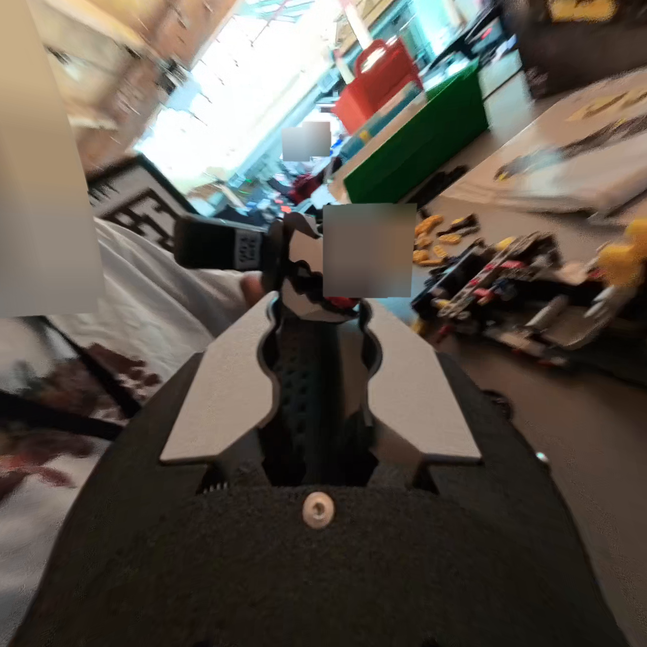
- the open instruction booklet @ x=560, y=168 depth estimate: 10.3 inches
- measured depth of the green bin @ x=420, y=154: 19.6 inches
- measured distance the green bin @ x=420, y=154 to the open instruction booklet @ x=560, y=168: 11.4 inches
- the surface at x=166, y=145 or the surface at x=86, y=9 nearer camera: the surface at x=86, y=9
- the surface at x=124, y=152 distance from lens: 175.0 inches
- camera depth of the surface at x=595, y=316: 4.4 inches
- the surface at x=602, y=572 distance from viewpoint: 3.8 inches
